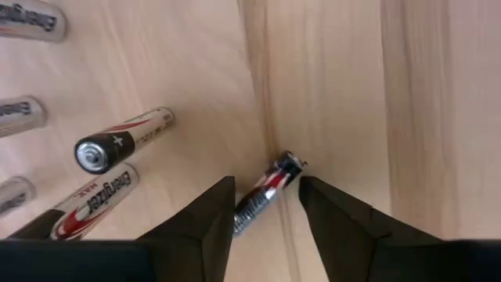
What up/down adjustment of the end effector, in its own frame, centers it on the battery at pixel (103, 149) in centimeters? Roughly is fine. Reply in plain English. Target offset 3 cm up.
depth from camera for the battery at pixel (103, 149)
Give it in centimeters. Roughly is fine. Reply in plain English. Around 6 cm.
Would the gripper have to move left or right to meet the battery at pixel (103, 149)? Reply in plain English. left
